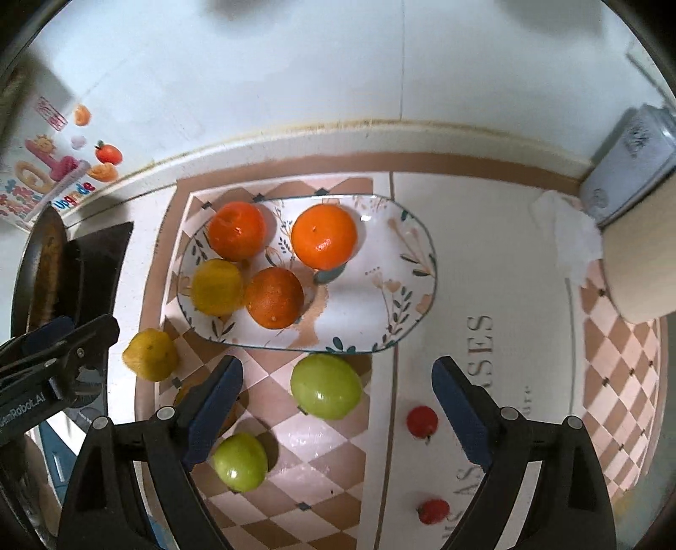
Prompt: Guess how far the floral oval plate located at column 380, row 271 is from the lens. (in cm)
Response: I'd say 25.4 cm.

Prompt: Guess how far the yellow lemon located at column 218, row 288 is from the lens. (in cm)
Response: I'd say 22.4 cm.

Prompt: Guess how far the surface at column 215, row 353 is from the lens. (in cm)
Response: I'd say 26.4 cm.

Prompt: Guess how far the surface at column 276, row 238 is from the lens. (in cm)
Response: I'd say 28.1 cm.

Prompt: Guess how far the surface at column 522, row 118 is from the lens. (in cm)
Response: I'd say 20.7 cm.

